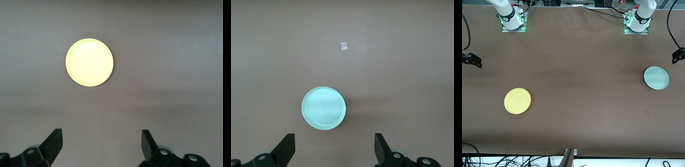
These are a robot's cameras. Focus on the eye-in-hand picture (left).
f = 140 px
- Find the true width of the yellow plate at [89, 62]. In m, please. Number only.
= 0.186
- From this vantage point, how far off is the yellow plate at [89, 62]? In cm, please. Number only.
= 53.4
